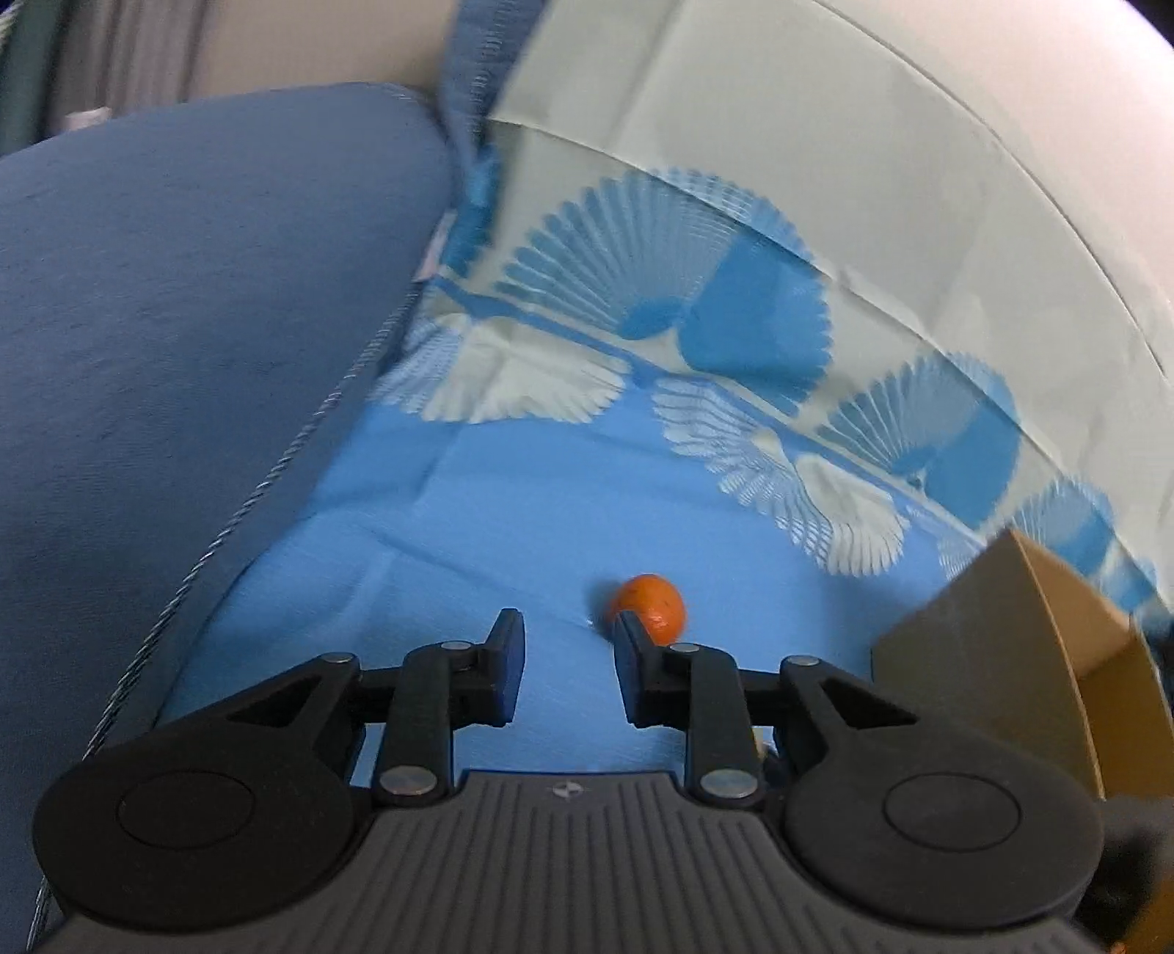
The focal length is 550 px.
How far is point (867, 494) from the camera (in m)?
0.446
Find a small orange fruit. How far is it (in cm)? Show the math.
Pixel: (646, 594)
Endpoints: (618, 589), (684, 623)
Size in pixels = sqrt((684 - 618)^2 + (623 - 589)^2) = 74 px
Physical size ≈ 3.7 cm
Distance from the camera = focal length * physical size / size in pixels = 550 * 3.7 / 74 = 27.5 cm
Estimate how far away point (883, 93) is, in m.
0.298
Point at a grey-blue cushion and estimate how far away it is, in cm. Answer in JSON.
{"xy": [202, 263], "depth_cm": 13.6}
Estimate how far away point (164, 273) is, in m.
0.122
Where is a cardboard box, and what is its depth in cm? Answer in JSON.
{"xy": [1021, 650], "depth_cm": 20.6}
